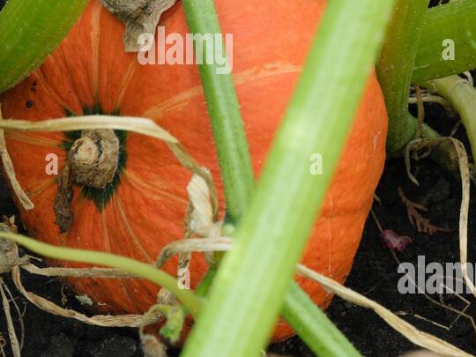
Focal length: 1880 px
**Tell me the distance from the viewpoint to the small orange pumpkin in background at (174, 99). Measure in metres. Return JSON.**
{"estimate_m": 0.961}

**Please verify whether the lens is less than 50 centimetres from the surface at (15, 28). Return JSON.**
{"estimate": false}

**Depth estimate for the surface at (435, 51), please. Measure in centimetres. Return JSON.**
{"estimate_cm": 97.9}

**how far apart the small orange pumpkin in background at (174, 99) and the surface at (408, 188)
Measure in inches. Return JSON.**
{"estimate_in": 7.2}

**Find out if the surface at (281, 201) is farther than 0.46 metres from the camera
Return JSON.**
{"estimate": true}

